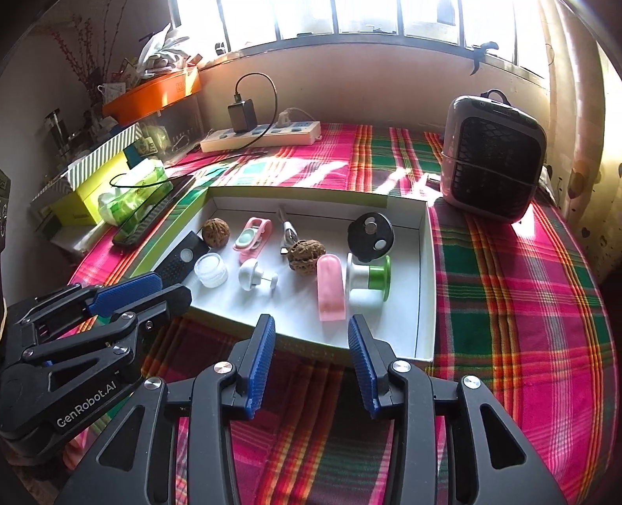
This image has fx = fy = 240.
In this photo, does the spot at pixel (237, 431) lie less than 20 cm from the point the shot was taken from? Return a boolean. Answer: True
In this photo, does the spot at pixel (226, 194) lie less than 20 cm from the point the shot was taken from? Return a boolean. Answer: False
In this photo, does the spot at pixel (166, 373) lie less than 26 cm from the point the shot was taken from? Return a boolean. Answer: True
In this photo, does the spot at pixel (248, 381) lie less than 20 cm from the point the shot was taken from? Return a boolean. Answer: True
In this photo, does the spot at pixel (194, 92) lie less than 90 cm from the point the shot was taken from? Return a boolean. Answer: True
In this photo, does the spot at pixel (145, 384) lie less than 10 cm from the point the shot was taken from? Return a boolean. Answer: True
